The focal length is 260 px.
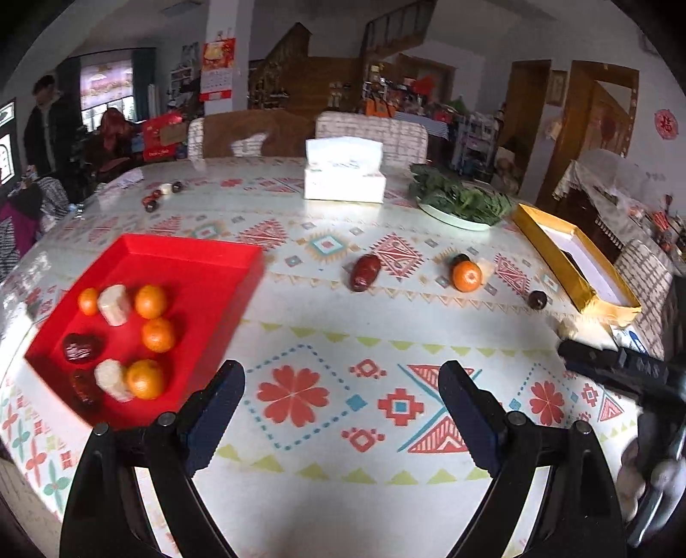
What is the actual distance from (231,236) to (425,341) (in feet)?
0.939

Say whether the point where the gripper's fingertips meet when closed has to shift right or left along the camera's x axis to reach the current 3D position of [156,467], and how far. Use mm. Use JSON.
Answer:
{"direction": "left", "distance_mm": 47}

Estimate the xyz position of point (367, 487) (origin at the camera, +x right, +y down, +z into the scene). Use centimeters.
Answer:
(1.7, 13.3, 14.0)

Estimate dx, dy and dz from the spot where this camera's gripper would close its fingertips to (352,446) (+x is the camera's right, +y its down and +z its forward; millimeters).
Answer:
(8, 76, 33)

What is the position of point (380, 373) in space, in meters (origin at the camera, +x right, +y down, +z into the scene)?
(0.032, 0.070, 0.210)

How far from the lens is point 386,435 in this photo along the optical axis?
17.0cm

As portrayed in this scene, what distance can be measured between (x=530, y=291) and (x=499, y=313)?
0.099 m

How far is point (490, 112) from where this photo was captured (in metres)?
3.028

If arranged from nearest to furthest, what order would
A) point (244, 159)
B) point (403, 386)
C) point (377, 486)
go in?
point (377, 486)
point (403, 386)
point (244, 159)

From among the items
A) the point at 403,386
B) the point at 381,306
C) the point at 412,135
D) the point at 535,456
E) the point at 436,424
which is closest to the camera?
the point at 535,456

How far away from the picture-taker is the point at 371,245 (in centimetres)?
35.2

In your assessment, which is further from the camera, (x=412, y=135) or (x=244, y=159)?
(x=412, y=135)

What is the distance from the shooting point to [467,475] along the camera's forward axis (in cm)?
14.4

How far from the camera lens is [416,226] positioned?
40.9 centimetres

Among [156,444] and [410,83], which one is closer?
[156,444]

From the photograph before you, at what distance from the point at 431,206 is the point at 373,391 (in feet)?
1.139

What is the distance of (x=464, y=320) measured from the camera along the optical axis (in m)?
0.262

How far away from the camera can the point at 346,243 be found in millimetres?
351

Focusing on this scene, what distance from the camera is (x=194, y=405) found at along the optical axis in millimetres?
71

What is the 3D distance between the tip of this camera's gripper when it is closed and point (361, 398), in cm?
8.1

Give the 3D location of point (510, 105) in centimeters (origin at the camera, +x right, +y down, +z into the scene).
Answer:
(239.4, -260.9, 248.4)

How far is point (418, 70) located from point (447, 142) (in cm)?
151.2

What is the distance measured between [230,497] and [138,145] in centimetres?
380.3

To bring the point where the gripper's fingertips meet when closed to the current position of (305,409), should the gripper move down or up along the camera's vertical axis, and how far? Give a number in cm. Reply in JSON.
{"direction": "down", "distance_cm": 5.5}

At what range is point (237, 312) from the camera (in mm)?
228

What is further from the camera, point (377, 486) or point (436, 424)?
point (436, 424)

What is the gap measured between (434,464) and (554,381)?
173mm
